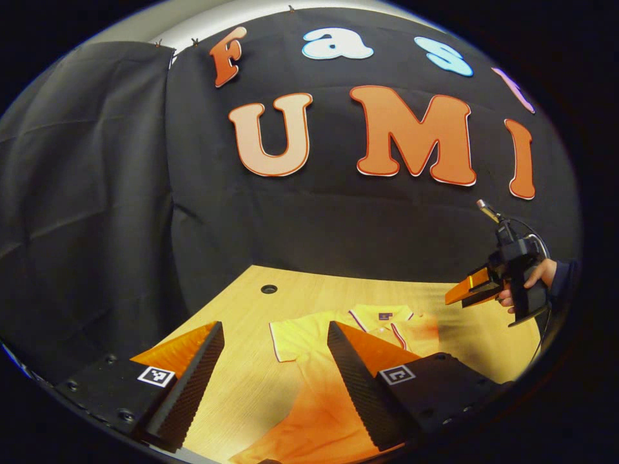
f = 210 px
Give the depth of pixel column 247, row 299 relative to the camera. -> About 0.605 m
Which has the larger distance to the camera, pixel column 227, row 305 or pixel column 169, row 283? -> Pixel column 169, row 283
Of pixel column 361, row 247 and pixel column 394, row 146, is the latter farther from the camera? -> Nope
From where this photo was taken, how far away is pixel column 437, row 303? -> About 0.530 m
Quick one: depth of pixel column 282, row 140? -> About 0.595 m
